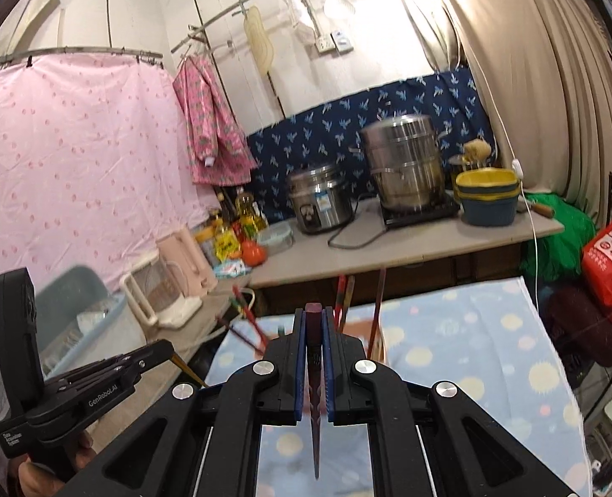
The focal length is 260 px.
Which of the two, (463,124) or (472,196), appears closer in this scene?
(472,196)

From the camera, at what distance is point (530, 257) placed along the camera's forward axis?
26.07 inches

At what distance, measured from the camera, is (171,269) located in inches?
30.55

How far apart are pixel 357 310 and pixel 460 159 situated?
29.87 inches

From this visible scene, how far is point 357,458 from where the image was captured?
0.909 feet

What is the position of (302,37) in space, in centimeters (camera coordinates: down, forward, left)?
(-109.2, 102.0, 3.2)

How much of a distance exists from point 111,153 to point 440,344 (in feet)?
3.961

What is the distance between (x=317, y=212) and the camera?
3.359ft

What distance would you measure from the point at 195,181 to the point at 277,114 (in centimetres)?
55.8

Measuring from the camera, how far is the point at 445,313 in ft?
1.572

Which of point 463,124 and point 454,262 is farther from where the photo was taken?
point 463,124

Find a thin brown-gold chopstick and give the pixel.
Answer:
[188, 369]

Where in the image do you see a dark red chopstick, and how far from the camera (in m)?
(314, 361), 0.113 m

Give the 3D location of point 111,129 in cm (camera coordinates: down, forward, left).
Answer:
(-48.7, 75.8, 79.7)

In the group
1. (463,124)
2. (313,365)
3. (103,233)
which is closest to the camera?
(313,365)

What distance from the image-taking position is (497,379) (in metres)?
0.289

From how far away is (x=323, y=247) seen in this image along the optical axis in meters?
0.945

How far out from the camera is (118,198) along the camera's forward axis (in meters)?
0.791

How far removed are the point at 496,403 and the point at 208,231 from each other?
1.122 metres
